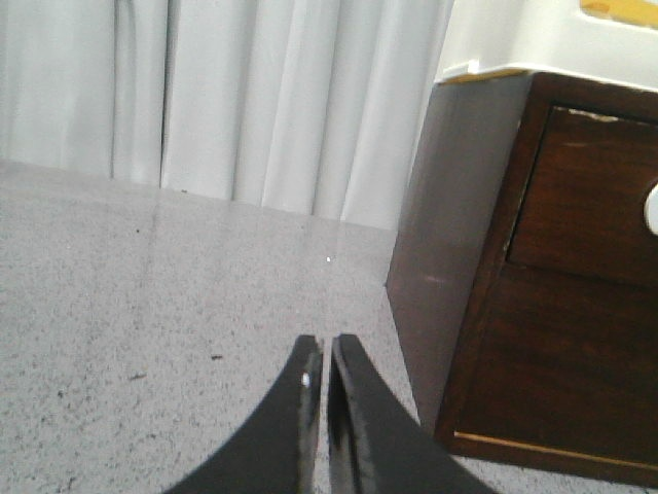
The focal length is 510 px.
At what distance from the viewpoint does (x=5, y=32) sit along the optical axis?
719mm

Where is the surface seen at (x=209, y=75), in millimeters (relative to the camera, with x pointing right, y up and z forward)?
(-172, 216, 729)

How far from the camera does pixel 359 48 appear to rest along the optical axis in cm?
73.1

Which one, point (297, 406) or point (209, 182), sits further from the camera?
point (209, 182)

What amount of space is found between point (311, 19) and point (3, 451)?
0.624m

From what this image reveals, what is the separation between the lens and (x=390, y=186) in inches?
30.37

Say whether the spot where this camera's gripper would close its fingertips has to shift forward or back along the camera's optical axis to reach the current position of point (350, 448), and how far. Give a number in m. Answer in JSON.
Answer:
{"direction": "back", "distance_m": 0.032}

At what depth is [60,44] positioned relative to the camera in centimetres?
72.1

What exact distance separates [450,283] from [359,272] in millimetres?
266

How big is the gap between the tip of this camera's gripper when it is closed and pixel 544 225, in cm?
17.4

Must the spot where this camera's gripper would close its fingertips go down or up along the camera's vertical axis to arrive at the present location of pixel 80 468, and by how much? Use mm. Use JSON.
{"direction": "down", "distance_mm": 78}

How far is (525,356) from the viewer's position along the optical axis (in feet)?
0.885

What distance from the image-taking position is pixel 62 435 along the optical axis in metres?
0.251

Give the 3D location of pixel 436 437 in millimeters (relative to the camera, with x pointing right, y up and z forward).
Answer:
(60, -118, 285)

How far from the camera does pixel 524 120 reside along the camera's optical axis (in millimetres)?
240

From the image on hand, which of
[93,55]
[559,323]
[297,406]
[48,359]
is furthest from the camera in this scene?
[93,55]

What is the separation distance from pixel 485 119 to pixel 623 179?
80 millimetres

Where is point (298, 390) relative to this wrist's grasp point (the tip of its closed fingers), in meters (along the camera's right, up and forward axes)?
(-0.005, 0.005, -0.030)

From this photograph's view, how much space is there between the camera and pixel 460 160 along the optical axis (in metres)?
0.331

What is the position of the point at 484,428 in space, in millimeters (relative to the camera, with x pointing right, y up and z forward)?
(86, -112, 282)

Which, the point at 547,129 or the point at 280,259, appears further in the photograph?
the point at 280,259

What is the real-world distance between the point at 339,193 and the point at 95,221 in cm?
35.2

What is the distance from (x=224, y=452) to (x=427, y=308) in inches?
11.33

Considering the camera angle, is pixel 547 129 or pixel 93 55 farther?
pixel 93 55

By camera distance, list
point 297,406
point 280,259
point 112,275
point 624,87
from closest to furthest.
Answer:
point 297,406
point 624,87
point 112,275
point 280,259

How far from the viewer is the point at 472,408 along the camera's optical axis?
0.916ft

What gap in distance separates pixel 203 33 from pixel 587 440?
664 mm
